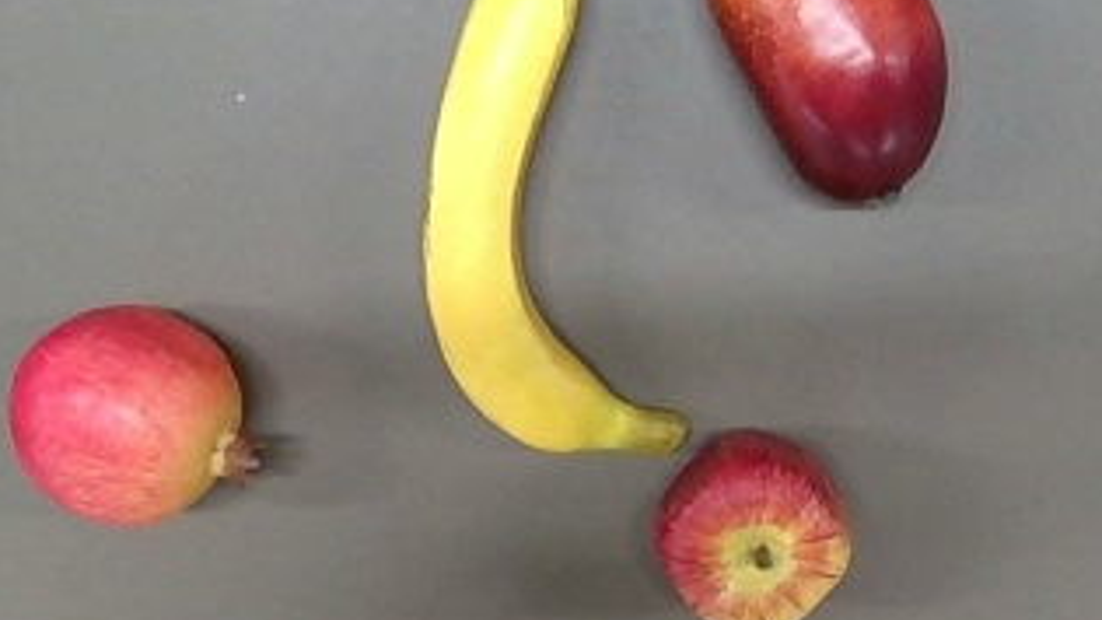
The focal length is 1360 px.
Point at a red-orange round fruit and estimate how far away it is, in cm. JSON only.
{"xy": [127, 415], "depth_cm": 45.3}
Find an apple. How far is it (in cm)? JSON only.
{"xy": [753, 534], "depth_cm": 46.3}
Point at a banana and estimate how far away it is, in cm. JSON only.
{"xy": [484, 197], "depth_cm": 45.7}
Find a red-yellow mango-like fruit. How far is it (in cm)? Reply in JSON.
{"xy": [827, 8], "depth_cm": 42.1}
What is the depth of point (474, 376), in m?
0.478
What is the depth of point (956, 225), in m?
0.491
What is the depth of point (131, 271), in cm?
50.7
